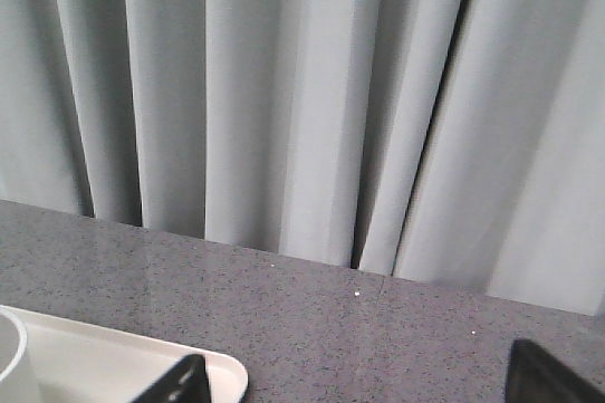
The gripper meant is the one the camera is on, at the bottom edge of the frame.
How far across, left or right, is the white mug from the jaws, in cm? 22.0cm to the left
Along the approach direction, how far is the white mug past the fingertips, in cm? 20.0cm
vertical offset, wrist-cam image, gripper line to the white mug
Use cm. 15.4cm down
